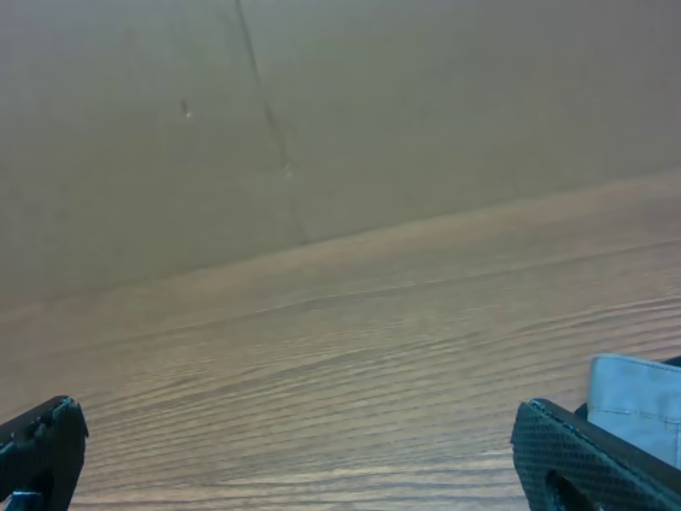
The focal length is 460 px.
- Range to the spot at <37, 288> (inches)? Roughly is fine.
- 27 in
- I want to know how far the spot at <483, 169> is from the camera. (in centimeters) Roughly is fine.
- 60 cm
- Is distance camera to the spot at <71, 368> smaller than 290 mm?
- no
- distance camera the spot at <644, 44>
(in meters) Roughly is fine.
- 0.54 m
